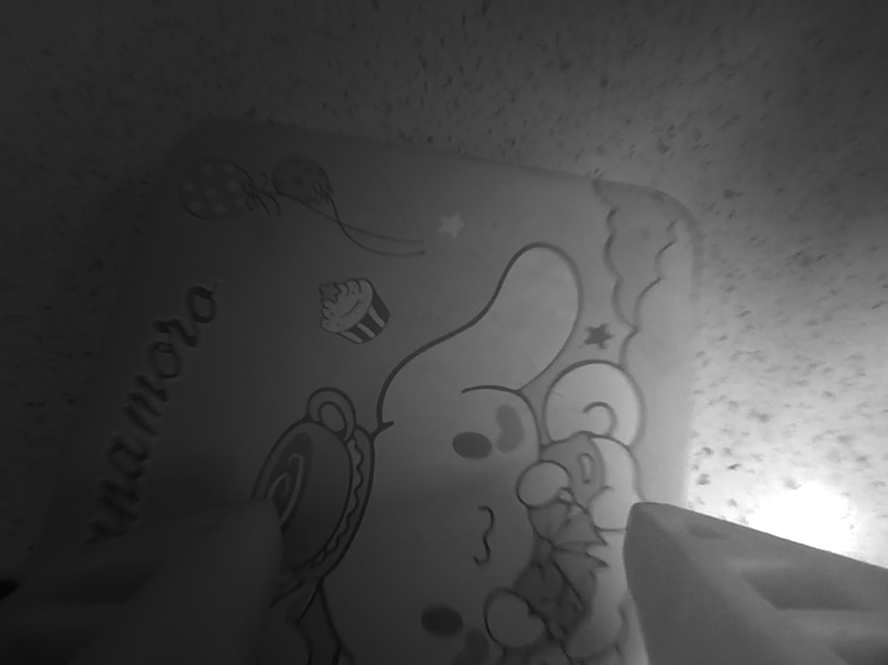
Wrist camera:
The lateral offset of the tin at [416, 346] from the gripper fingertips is 8 millimeters to the left.
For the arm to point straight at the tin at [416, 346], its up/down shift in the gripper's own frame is 16 millimeters up.
